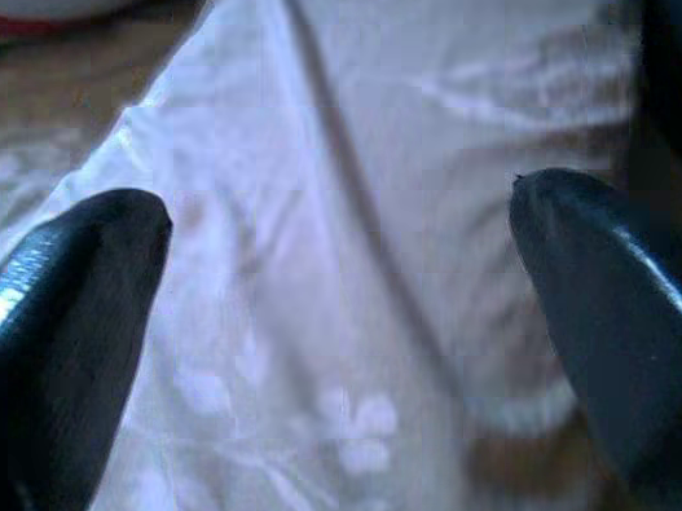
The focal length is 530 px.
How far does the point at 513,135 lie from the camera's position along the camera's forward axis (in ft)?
0.946

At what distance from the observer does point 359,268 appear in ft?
0.820

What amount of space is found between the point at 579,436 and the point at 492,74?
218mm

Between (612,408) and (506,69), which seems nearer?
(612,408)

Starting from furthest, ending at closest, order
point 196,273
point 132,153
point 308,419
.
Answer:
1. point 132,153
2. point 196,273
3. point 308,419

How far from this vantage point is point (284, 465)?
201 millimetres

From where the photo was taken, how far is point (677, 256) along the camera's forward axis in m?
0.066

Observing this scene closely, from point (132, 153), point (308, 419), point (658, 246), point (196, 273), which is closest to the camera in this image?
point (658, 246)

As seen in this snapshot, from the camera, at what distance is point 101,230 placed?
72 millimetres

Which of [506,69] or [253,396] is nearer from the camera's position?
[253,396]

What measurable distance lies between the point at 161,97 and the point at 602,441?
37.1 cm

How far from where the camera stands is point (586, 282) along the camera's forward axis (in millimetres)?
78

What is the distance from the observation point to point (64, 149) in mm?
506

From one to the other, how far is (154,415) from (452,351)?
0.128 meters

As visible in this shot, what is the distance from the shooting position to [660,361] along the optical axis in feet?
0.211

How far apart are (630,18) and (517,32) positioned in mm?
74

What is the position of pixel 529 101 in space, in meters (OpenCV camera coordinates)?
(0.110, -0.090, 0.303)

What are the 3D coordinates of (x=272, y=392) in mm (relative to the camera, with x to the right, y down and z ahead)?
(-29, 57, 221)

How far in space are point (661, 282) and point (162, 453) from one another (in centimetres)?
20.0

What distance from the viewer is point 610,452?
0.251 ft

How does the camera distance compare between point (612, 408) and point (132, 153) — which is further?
point (132, 153)

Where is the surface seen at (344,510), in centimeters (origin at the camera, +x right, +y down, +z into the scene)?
(0.1, 9.0, 18.6)

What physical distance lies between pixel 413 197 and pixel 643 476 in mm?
212
